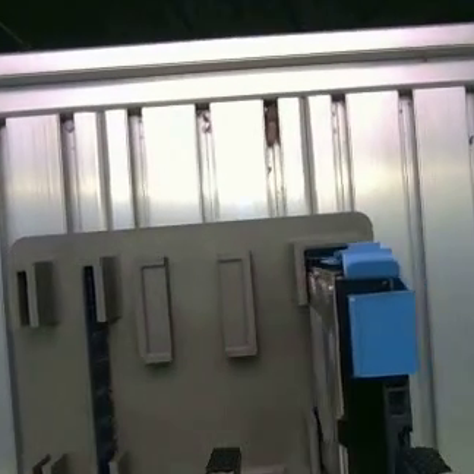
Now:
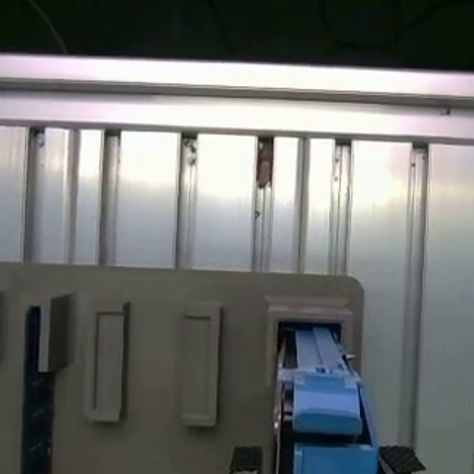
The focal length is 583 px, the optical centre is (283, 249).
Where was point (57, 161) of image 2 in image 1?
[88, 142]
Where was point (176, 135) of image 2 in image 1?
[191, 107]
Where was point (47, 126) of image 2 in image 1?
[75, 112]
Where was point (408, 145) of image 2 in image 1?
[395, 93]
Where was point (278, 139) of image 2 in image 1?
[281, 101]
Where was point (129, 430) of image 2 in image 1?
[179, 368]
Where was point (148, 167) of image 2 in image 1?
[169, 138]
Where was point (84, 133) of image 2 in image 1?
[108, 114]
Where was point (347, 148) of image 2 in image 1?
[341, 102]
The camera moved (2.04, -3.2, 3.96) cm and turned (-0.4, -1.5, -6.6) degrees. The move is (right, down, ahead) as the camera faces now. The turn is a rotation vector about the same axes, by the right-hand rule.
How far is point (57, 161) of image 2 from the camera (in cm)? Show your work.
In image 1: (88, 142)
Lens distortion: small
Corrected for the turn = (88, 142) rotated by (0.4, 1.5, 6.6) degrees = (118, 118)
Disparity in x = 118 - 57 = 61 px
Pixels from centre = 118 - 283 = -165 px
Depth = (focal length * move right - pixels from centre * move ahead) / disparity = (583 * 2.04 - (-165) * 3.96) / 61 = (1189.32 - (-653.4)) / 61 = 1842.72 / 61 = 30.2 cm
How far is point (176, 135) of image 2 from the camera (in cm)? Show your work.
In image 1: (191, 107)
Lens distortion: small
Corrected for the turn = (191, 107) rotated by (0.4, 1.5, 6.6) degrees = (224, 94)
Disparity in x = 224 - 176 = 48 px
Pixels from centre = 224 - 283 = -59 px
Depth = (focal length * move right - pixels from centre * move ahead) / disparity = (583 * 2.04 - (-59) * 3.96) / 48 = (1189.32 - (-233.64)) / 48 = 1422.96 / 48 = 29.6 cm
